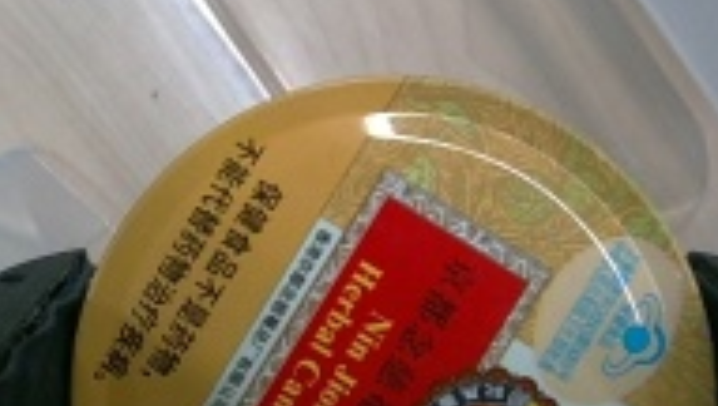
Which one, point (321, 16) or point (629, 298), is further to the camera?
point (321, 16)

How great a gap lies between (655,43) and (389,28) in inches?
3.19

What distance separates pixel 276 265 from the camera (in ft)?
0.265

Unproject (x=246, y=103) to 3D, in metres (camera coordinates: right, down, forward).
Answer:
(-0.032, -0.028, 0.231)

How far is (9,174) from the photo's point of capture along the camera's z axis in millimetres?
218

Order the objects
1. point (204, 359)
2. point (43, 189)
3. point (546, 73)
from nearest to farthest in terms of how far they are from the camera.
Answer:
point (204, 359) → point (43, 189) → point (546, 73)

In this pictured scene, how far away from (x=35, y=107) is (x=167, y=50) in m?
0.039

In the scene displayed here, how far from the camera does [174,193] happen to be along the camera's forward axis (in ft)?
0.268

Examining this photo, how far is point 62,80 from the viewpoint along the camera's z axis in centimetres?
22.4

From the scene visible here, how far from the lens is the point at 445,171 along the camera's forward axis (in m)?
0.082

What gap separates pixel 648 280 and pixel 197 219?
0.150 feet

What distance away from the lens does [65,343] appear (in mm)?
83

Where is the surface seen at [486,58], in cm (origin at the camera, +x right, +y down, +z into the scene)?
(3.7, -4.2, 24.4)

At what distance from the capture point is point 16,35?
0.736ft

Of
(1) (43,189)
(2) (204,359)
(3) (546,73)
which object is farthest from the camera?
(3) (546,73)

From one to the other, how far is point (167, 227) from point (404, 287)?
0.080ft

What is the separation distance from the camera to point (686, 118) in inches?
9.86

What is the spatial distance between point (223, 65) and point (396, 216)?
0.527ft

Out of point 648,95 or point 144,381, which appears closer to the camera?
point 144,381

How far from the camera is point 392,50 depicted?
0.786 ft

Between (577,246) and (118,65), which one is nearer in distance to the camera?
(577,246)

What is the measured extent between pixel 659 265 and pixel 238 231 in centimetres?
4.3

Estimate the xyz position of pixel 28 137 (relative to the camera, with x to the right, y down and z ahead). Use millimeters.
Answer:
(-91, -18, 220)
